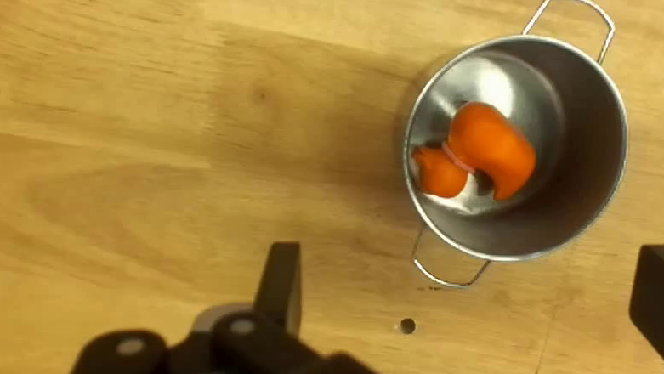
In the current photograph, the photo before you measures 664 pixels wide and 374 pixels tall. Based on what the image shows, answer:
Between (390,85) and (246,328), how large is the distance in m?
0.22

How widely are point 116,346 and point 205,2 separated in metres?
0.24

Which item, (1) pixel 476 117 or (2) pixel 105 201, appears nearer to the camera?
(1) pixel 476 117

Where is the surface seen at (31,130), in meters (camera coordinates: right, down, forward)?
(-0.155, -0.029, 0.328)

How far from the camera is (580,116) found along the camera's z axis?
293 mm

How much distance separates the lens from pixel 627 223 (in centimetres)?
33.3

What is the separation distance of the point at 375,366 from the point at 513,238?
12.1 cm

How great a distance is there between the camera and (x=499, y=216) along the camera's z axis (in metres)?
0.32

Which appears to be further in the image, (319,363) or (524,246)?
(524,246)

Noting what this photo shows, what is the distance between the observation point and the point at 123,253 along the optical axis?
34.2cm

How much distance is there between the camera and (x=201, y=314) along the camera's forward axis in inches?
13.73

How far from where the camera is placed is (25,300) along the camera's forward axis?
1.145 feet

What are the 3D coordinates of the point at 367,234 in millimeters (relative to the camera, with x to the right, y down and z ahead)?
(20, 26, 338)

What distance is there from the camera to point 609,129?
0.874ft

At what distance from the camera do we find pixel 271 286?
5.18 inches

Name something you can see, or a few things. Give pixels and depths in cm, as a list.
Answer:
- orange duck [490,150]: 29.2 cm
- pot [590,133]: 28.6 cm

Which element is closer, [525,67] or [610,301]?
[525,67]

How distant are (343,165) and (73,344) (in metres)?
0.18
